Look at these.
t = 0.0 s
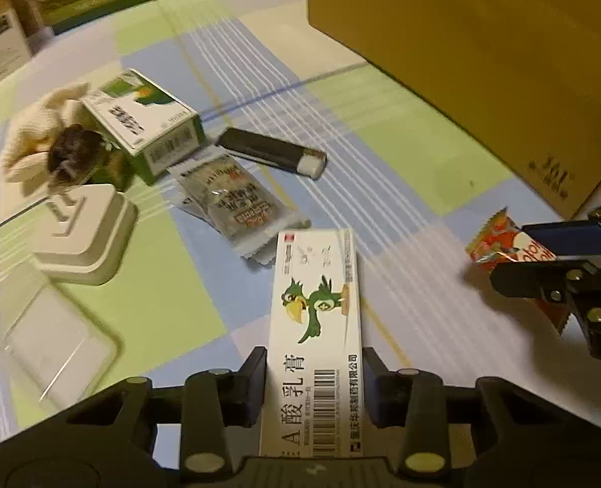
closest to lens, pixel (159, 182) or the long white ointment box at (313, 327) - the long white ointment box at (313, 327)
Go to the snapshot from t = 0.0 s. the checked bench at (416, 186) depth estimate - 24.3 cm
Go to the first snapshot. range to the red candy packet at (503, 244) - 16.7 cm
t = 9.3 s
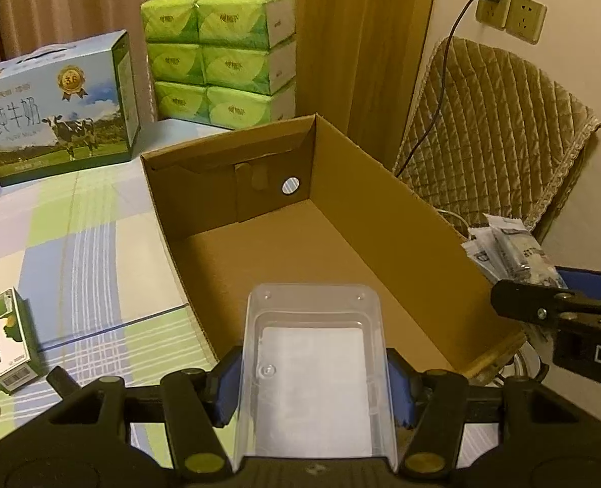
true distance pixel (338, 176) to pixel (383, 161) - 66.1 cm
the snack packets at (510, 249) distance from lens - 17.4 cm
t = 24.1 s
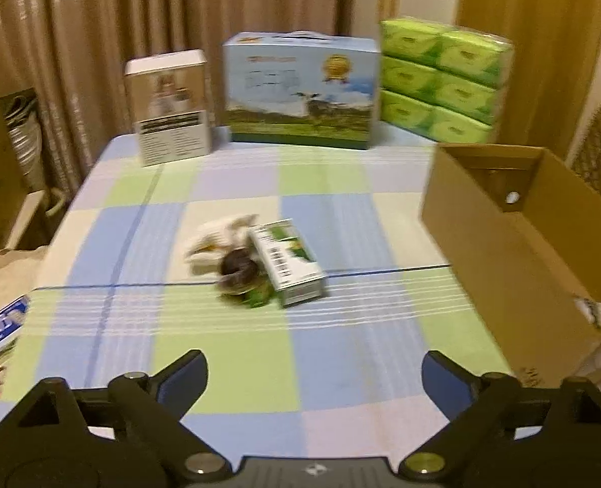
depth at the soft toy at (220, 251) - 43.9 cm
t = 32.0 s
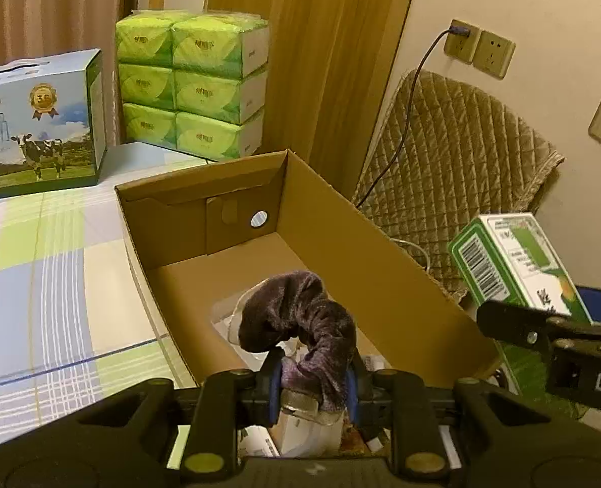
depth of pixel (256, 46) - 52.5 cm
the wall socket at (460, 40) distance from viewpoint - 69.6 cm
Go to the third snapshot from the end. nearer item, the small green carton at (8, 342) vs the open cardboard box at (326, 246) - the small green carton
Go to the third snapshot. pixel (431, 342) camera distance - 38.3 cm
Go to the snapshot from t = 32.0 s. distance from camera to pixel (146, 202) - 37.4 cm
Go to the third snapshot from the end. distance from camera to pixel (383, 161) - 104.9 cm
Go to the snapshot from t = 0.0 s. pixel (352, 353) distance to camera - 14.1 cm
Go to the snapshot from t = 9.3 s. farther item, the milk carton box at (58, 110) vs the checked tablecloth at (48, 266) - the milk carton box
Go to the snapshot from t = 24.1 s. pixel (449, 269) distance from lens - 47.2 cm
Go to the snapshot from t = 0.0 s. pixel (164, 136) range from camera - 23.6 cm
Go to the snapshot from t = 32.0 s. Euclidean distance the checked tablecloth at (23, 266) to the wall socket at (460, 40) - 91.0 cm
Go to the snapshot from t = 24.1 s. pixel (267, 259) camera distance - 43.2 cm
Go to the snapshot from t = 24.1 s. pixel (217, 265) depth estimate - 44.4 cm
